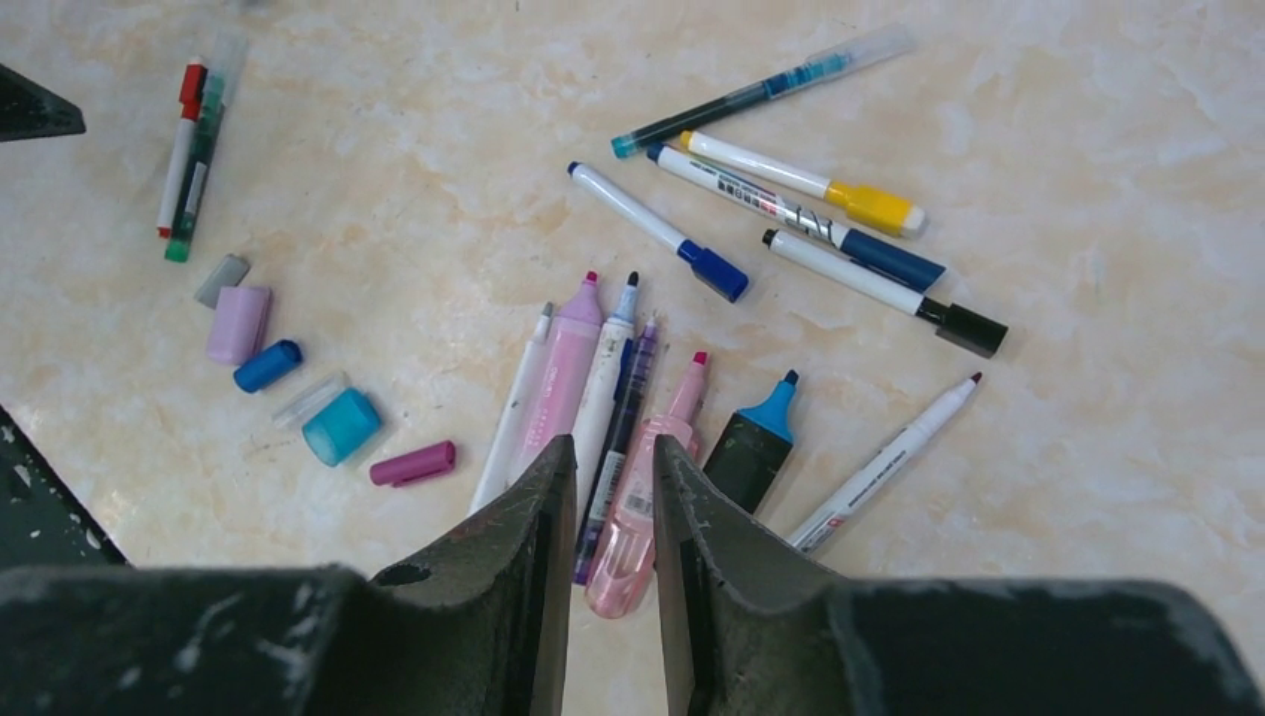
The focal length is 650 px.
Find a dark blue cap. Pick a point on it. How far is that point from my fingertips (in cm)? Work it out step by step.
Where the fingertips would meet: at (615, 452), depth ≈ 14.9 cm
Dark blue cap: at (718, 272), depth ≈ 28.0 cm
Forward = object depth - fingertip depth = 28.0 - 14.9 = 13.1 cm
Right of the fingertips ≈ 4.1 cm
Down from the fingertips ≈ -6.0 cm
Distance = √(forward² + right² + down²) = √(13.1² + 4.1² + (-6.0)²) = 15.0 cm
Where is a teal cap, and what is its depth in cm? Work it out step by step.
Pixel: (345, 424)
Opposite edges: (312, 451), (371, 403)
Span in pixels = √((371 - 312)² + (451 - 403)²) = 76 px
Real span ≈ 3.5 cm
Depth = focal length · real span / span in pixels = 650 · 3.5 / 76 = 29.9 cm
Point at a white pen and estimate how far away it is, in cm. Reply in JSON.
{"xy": [907, 443], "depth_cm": 25.6}
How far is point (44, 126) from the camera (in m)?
0.293
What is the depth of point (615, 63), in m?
0.326
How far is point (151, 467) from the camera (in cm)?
34.4
